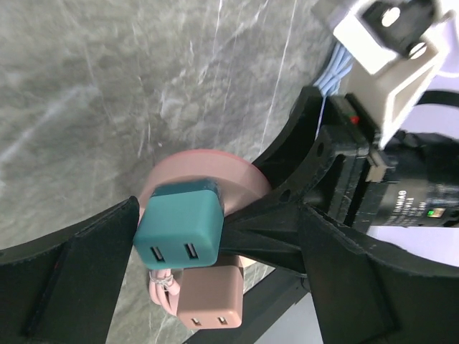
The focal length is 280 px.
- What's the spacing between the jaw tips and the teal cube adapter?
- roughly 0.026m
